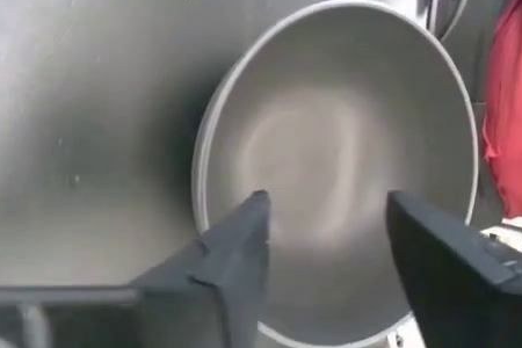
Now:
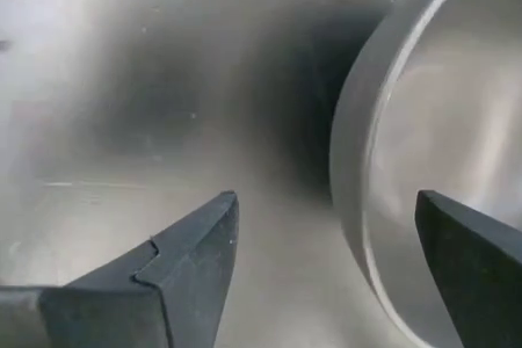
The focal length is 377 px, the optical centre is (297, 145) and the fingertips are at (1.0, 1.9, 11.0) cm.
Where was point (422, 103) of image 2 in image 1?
[285, 138]
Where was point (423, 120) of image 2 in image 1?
[292, 153]
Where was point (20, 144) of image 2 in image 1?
out of view
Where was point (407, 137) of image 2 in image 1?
[280, 168]
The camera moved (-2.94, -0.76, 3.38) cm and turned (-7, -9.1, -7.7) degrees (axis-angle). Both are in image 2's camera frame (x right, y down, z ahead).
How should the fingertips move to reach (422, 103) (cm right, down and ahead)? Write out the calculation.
Same point in image 1: (285, 138)
Lens distortion: small
Without the rotation = (285, 138) rotated by (7, 9.1, 7.7) degrees = (349, 94)
Shift in x = 349 − 422 = -73 px
Pixels from centre = 349 − 297 = 52 px
Depth = (focal length × move right − pixels from centre × move ahead) ÷ shift = (377 × (-2.94) − 52 × 3.38) ÷ (-73) = (-1108.38 − 175.76) ÷ (-73) = -1284.14 ÷ (-73) = 17.6 cm
Right of the camera = (x − centre x) × depth ÷ focal length = (422 − 297) × 17.6 ÷ 377 = 5.8 cm
Down from the camera = (y − centre y) × depth ÷ focal length = (103 − 145) × 17.6 ÷ 377 = -2.0 cm
From the fingertips = (right, down, depth) − fingertips = (5.8, -2.0, 17.6) − (1.0, 1.9, 11.0) = (4.8, -3.9, 6.6) cm
Would closing now pinch that exact spot? no
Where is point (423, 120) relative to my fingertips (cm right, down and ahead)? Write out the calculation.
Same point in image 1: (292, 153)
Lens distortion: small
Without the rotation = (292, 153) rotated by (7, 9.1, 7.7) degrees = (354, 110)
Shift in x = 354 − 423 = -69 px
Pixels from centre = 354 − 297 = 57 px
Depth = (focal length × move right − pixels from centre × move ahead) ÷ shift = (377 × (-2.94) − 57 × 3.38) ÷ (-69) = (-1108.38 − 192.66) ÷ (-69) = -1301.04 ÷ (-69) = 18.9 cm
Right of the camera = (x − centre x) × depth ÷ focal length = (423 − 297) × 18.9 ÷ 377 = 6.3 cm
Down from the camera = (y − centre y) × depth ÷ focal length = (120 − 145) × 18.9 ÷ 377 = -1.3 cm
From the fingertips = (right, down, depth) − fingertips = (6.3, -1.3, 18.9) − (1.0, 1.9, 11.0) = (5.3, -3.2, 7.9) cm
Would closing now pinch that exact spot? no
